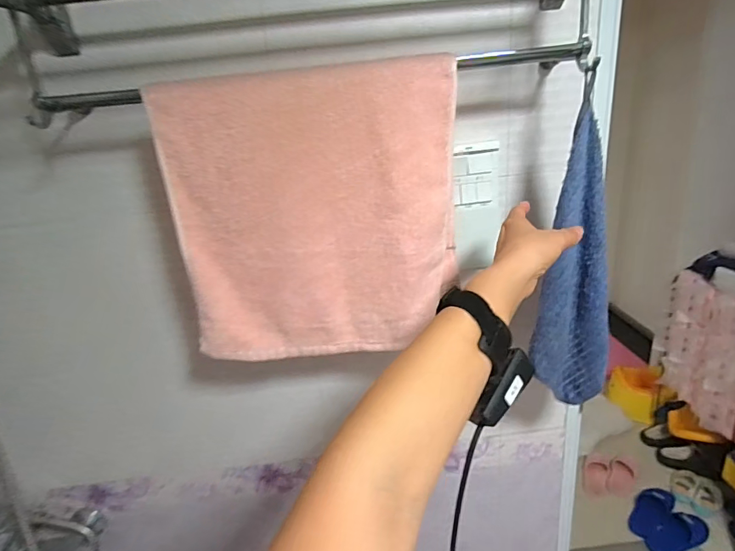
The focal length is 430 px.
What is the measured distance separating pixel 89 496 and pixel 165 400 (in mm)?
222

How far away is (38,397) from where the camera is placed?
0.685m

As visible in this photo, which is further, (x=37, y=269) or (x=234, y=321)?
(x=37, y=269)

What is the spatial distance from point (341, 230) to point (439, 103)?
17.9 cm

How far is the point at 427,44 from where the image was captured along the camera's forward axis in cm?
52.5

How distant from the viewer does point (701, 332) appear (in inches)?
61.76

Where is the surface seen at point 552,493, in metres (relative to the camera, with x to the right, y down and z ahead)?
(0.350, 0.412, 0.815)

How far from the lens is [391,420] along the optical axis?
0.259 metres

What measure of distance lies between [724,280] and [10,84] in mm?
1933

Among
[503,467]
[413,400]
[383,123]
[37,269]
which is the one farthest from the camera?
[503,467]

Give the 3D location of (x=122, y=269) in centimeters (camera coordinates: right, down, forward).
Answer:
(-43.4, -1.1, 76.2)

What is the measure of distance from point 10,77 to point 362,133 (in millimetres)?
432

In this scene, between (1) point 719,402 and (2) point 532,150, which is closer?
(2) point 532,150

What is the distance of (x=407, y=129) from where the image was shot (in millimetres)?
472

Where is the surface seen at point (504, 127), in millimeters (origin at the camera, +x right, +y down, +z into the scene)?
(181, -196, 568)

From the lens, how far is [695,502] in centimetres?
162.2

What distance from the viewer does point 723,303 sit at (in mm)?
1490

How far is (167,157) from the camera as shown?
0.467 m

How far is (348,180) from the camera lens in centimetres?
49.3

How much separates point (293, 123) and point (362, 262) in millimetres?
178

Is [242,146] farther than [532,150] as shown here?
No

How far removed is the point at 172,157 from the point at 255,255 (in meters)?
0.140

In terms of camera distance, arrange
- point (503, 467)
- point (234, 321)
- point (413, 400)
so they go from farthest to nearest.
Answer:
point (503, 467) → point (234, 321) → point (413, 400)
